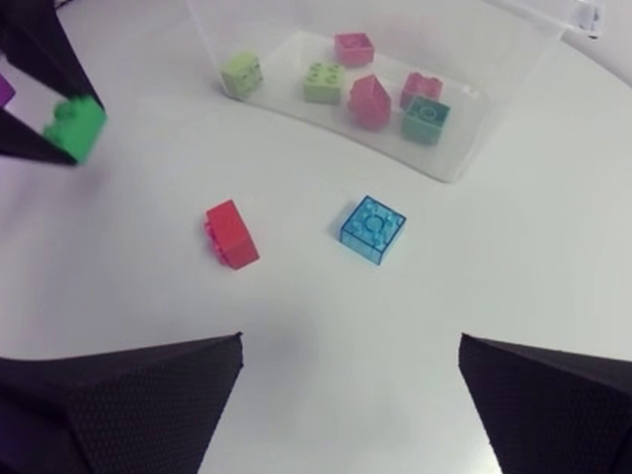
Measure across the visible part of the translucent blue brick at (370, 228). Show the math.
True size: about 3.1 cm
Opposite edges: (350, 216), (392, 241)
Apparent size = sqrt((392 - 350)^2 + (241 - 216)^2) = 49 px
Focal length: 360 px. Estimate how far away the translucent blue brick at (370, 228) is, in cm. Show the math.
Distance = focal length * true size / apparent size = 360 * 3.1 / 49 = 22.8 cm
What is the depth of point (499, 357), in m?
0.081
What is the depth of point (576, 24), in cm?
10.0
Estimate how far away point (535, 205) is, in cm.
26.4
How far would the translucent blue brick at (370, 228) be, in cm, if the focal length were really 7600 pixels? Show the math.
Distance = focal length * true size / apparent size = 7600 * 3.1 / 49 = 480.8 cm
